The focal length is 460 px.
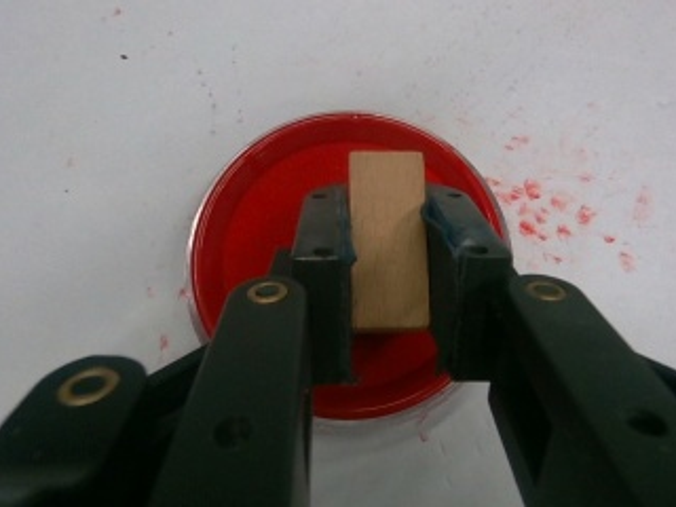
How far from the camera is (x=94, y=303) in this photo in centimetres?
12.5

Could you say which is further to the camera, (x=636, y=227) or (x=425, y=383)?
(x=636, y=227)

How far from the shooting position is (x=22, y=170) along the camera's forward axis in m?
0.14

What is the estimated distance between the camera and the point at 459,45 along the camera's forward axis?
14.0 centimetres

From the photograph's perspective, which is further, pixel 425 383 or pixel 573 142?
pixel 573 142

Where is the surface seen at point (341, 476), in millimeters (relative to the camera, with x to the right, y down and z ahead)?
(1, 55, 113)

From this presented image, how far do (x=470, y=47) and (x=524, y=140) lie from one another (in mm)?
34

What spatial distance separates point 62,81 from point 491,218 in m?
0.13

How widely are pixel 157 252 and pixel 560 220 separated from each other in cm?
11.3

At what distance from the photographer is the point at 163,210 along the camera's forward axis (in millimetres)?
131

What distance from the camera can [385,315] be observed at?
0.10 m

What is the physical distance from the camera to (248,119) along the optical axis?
136 millimetres

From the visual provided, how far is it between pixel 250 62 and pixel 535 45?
0.09m

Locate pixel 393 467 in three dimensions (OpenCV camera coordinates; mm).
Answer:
(14, 53, 113)

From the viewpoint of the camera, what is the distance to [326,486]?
112 millimetres

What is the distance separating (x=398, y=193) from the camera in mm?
96

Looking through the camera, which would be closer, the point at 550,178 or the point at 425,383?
the point at 425,383

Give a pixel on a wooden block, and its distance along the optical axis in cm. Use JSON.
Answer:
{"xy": [391, 241], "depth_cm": 9.6}
